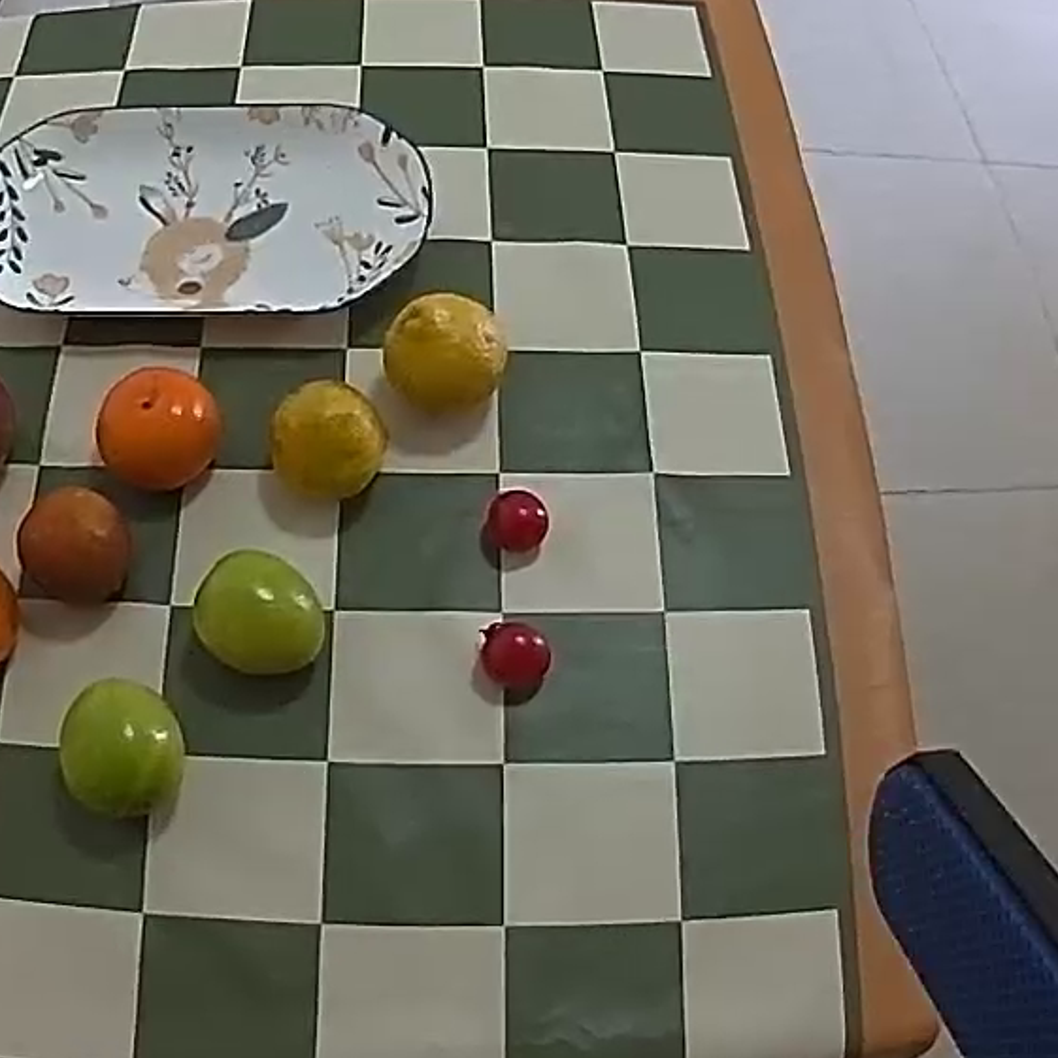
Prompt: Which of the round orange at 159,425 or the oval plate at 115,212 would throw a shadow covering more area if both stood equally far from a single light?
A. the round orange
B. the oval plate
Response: B

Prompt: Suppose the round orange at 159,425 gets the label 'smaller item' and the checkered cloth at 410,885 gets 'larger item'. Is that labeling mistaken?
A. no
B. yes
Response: A

